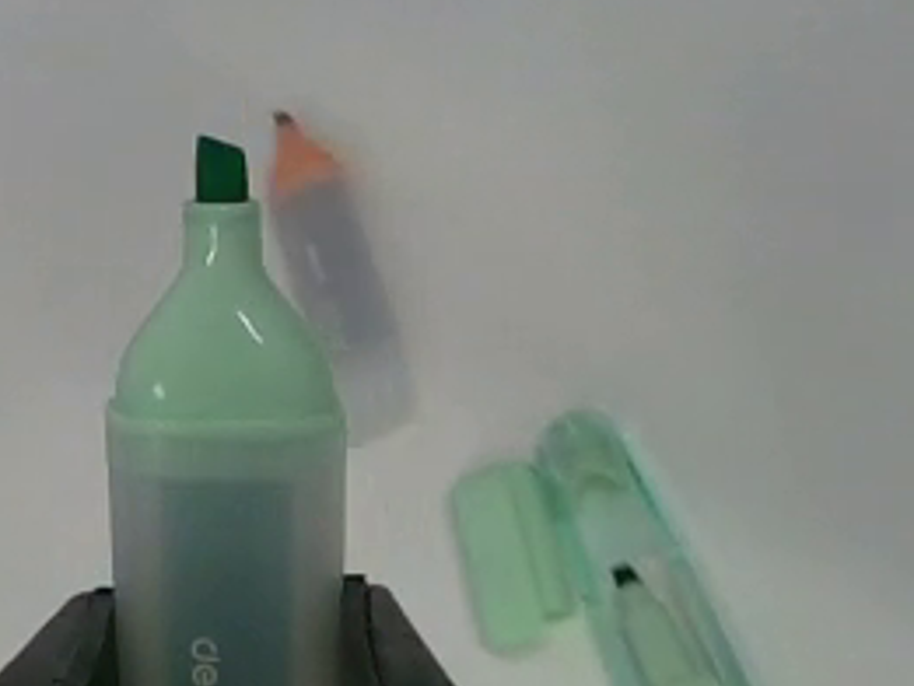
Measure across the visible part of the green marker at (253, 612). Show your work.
Actual size ≈ 2.2 cm
Opposite edges: (117, 612), (337, 612)
Size in pixels = 337 - 117 = 220 px
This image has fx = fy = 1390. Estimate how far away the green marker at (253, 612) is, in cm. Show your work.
Depth = focal length * actual size / size in pixels = 1390 * 2.2 / 220 = 13.9 cm
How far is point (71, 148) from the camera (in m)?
0.447
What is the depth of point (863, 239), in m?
0.312
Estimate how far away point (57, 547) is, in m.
0.411
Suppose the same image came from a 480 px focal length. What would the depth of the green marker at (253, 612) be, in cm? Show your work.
Depth = focal length * actual size / size in pixels = 480 * 2.2 / 220 = 4.8 cm
